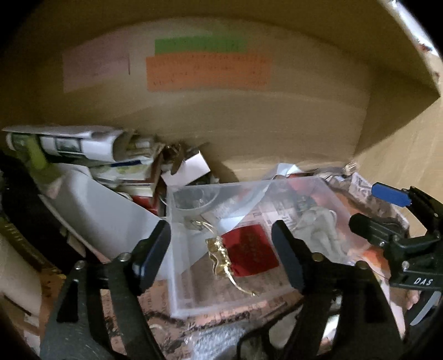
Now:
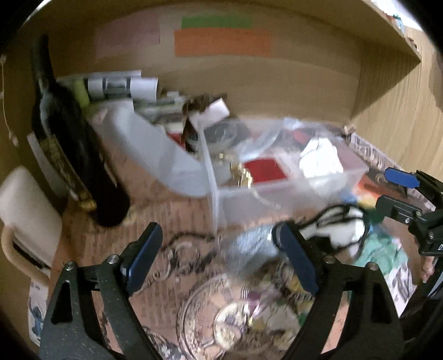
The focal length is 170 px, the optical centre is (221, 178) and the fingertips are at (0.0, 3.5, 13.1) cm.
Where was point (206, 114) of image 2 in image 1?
[181, 171]
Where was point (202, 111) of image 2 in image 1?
[175, 168]
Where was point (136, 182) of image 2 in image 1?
[102, 258]
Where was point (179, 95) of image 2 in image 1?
[152, 144]
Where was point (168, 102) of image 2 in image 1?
[134, 161]
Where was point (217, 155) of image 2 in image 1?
[194, 220]
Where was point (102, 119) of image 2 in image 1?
[56, 193]
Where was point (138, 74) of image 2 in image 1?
[89, 134]
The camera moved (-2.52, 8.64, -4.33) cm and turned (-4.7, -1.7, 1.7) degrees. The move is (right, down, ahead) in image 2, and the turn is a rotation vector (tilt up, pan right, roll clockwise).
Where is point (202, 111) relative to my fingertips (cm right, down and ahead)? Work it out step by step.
Same point in image 1: (175, 168)
Lens distortion: too large to triangulate
Depth ≈ 28.0 cm
Right of the camera ≈ -3.4 cm
Down from the camera ≈ -11.8 cm
Offset = (right, down, depth) − fingertips = (-3.4, -11.8, 28.0) − (0.0, 3.5, 13.1) = (-3.4, -15.3, 14.9) cm
Between the fingers? no
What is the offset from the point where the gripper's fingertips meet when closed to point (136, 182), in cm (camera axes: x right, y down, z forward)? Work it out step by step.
Same point in image 1: (102, 258)
Lens distortion: too large to triangulate
Depth ≈ 21.4 cm
Right of the camera ≈ -11.7 cm
Down from the camera ≈ 0.5 cm
Offset = (right, down, depth) − fingertips = (-11.7, 0.5, 21.4) − (0.0, 3.5, 13.1) = (-11.7, -3.0, 8.3) cm
Between the fingers? no
